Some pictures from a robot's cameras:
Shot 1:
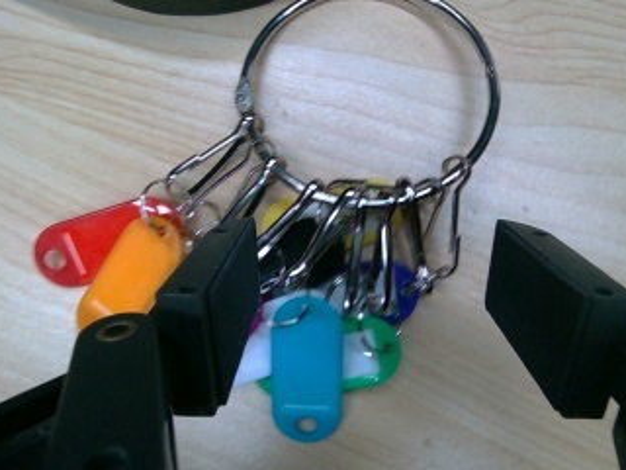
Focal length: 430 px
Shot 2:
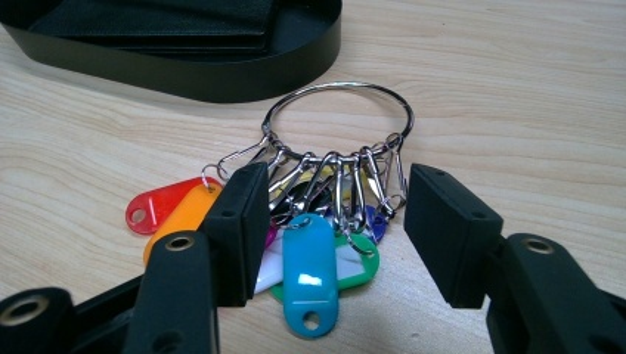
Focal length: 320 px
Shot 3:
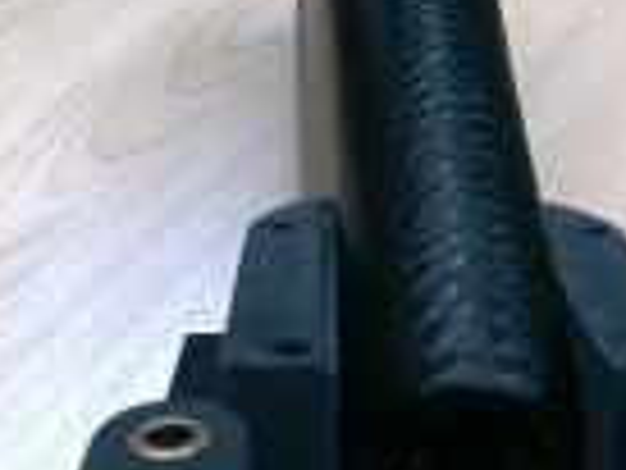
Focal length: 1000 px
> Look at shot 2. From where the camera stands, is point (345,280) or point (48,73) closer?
point (345,280)
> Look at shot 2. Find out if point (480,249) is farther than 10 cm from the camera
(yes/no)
no
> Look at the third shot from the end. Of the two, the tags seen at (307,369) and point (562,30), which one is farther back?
point (562,30)
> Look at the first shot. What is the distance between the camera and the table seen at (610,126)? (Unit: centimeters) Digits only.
14.5
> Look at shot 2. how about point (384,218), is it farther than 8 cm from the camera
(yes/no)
yes
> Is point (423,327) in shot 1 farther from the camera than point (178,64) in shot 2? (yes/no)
no
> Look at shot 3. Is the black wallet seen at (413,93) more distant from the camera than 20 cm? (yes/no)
no
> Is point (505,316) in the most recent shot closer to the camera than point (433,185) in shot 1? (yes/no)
yes
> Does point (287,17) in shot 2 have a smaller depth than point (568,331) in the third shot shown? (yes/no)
no
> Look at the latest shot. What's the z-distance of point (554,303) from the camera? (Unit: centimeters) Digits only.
8.6
